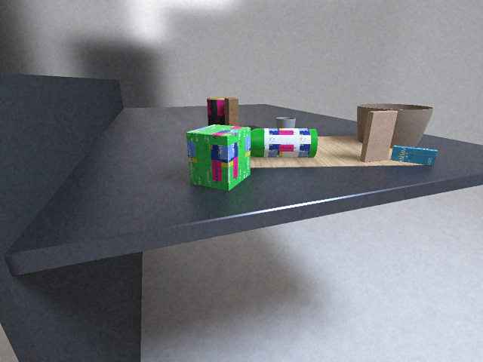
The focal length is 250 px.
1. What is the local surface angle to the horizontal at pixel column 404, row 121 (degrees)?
Roughly 82°.
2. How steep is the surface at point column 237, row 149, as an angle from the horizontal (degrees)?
Roughly 90°.
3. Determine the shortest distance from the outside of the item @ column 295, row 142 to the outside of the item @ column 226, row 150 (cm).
Roughly 8.1 centimetres.
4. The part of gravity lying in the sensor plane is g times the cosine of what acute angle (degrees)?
Roughly 21°.
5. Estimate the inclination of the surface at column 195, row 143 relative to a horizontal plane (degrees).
Roughly 90°.
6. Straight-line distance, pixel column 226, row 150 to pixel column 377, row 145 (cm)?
Roughly 35.9 centimetres.
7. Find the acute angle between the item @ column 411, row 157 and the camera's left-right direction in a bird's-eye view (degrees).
Roughly 31°.
